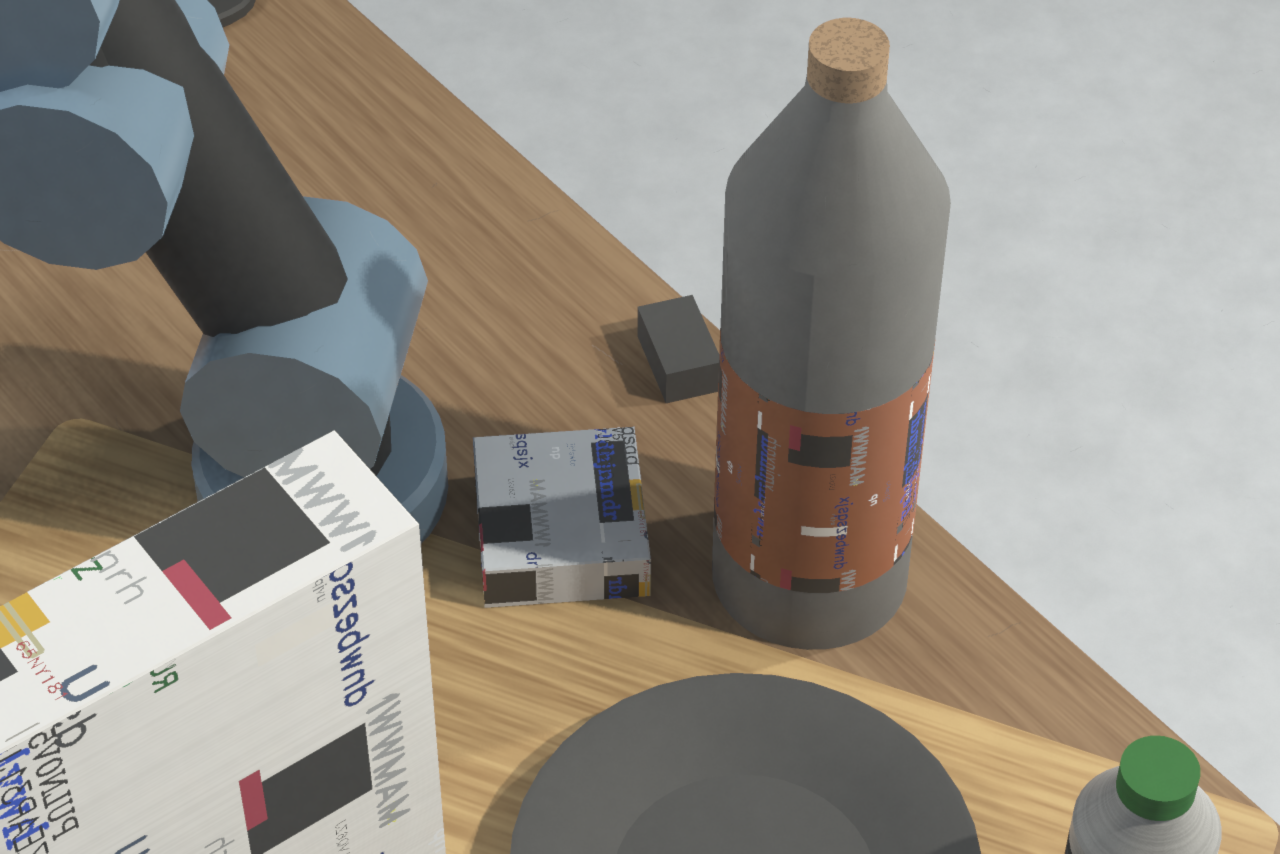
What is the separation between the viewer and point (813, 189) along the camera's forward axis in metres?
1.108

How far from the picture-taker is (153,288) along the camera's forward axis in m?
1.437

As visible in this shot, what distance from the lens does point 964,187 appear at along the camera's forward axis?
8.648 ft

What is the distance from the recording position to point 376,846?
3.493 feet

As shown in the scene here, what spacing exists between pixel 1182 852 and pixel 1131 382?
1.401m

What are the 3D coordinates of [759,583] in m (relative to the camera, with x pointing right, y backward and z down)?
(0.052, -1.269, 0.068)

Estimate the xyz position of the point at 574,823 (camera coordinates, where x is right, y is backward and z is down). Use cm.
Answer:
(-2.7, -121.5, 16.4)

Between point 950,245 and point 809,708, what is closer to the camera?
point 809,708

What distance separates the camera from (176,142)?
3.764 ft

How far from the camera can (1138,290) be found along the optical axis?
8.369ft

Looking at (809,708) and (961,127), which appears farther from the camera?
(961,127)

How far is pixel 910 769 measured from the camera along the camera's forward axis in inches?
48.35

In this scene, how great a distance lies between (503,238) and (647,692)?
304 mm

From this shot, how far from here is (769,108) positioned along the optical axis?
8.874 ft

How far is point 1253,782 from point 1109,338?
462mm

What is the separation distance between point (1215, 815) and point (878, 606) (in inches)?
8.21

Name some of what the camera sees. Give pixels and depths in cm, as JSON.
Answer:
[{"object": "box", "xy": [561, 517], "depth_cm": 130.5}, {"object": "block", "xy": [678, 348], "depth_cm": 138.4}]

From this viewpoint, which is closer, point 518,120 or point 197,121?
point 197,121
